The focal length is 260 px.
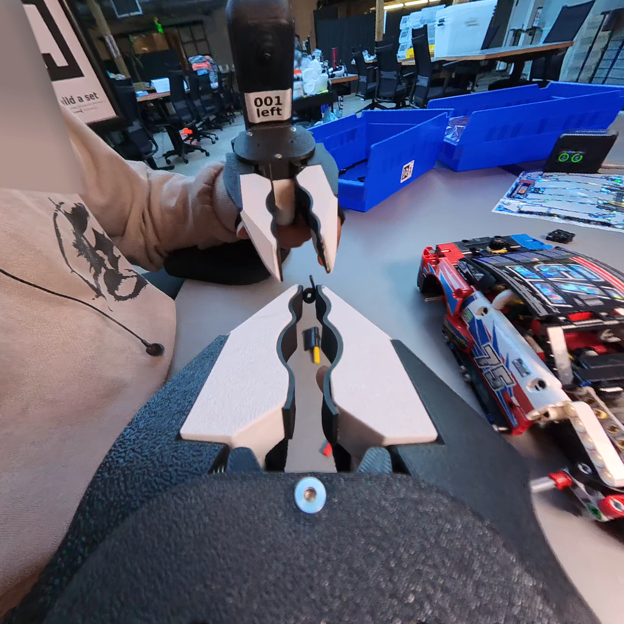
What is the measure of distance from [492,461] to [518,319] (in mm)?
196

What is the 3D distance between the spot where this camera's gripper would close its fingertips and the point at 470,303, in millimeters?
144

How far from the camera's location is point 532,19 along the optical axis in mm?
4355

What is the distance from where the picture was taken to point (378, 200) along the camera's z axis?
0.467 metres

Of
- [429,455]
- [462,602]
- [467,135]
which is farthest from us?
[467,135]

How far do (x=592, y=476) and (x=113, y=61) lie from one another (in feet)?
25.435

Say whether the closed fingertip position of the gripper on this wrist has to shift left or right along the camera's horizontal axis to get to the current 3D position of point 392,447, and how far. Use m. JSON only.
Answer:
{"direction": "right", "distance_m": 0.019}

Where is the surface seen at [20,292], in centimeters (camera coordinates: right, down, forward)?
(-20.4, -1.4, 18.3)

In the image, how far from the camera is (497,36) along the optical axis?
4850mm

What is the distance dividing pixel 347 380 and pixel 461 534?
0.134ft

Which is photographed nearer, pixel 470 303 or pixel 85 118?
pixel 470 303

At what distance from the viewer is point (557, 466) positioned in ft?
0.531

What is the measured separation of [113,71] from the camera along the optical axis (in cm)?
486.9

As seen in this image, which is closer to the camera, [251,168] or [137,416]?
[137,416]

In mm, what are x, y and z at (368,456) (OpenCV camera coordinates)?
(13, 33, 59)

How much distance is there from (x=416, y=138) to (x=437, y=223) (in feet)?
0.580

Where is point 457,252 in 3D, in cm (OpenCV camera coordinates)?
(14.3, -5.8, 25.6)

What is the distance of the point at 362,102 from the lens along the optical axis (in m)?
4.839

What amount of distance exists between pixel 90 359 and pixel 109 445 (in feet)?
0.221

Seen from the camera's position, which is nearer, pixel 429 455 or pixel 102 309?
pixel 429 455

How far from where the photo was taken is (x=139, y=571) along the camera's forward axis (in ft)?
0.133

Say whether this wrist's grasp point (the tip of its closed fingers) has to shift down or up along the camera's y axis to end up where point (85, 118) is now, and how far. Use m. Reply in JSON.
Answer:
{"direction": "up", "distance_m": 0.388}

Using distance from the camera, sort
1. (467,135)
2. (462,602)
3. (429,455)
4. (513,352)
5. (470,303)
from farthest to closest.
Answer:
(467,135)
(470,303)
(513,352)
(429,455)
(462,602)

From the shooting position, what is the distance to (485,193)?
45.4 centimetres

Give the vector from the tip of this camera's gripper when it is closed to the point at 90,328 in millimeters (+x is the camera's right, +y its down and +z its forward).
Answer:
(-182, 28, 63)

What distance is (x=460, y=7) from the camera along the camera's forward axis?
2.946 m

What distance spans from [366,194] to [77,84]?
2.032ft
